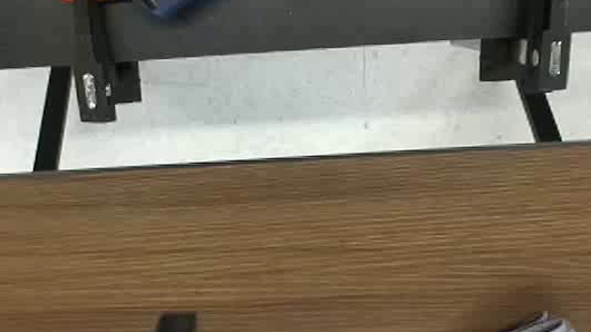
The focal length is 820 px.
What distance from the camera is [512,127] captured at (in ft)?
4.369

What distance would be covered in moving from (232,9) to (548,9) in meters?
0.189

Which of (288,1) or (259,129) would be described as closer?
(288,1)

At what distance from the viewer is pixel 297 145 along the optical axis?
133.2 cm

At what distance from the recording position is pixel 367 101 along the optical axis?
1.317 meters

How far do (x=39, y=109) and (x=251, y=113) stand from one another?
33.5 cm

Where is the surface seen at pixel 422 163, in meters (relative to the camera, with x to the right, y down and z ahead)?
(0.094, -0.001, 0.616)

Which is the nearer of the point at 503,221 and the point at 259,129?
the point at 503,221

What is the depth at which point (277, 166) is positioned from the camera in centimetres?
61.4

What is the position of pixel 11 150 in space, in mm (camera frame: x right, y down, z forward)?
(-456, -23, 1321)

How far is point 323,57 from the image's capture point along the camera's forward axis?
129.8 cm

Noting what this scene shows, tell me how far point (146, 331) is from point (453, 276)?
24.6 cm

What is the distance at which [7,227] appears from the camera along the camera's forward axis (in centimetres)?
61.6

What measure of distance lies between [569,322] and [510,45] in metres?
0.239

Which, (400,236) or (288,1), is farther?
(400,236)

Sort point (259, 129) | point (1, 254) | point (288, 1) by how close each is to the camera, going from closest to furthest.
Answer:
point (288, 1) → point (1, 254) → point (259, 129)

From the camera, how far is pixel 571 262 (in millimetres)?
635

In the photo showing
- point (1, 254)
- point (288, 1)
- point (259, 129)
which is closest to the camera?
point (288, 1)

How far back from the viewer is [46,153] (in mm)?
1116

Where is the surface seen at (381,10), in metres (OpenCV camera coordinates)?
(0.054, -0.096, 0.523)

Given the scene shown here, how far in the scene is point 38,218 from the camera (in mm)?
615

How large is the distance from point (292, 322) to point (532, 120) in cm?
54.9

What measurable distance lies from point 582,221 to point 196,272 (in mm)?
299
